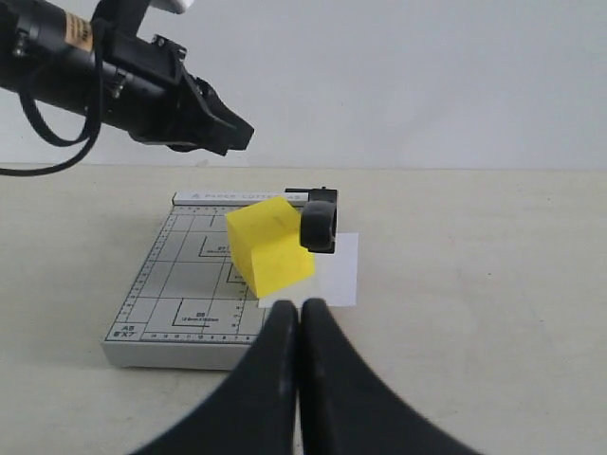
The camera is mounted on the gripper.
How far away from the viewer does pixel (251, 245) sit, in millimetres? I'd say 400 mm.
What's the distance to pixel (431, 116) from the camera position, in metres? About 0.640 m.
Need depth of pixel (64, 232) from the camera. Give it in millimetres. 590 mm.
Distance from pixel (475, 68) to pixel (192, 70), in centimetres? About 37.0 cm.
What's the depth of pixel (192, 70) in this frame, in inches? Roughly 24.9 in from the viewpoint.
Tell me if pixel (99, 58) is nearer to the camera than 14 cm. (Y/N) N
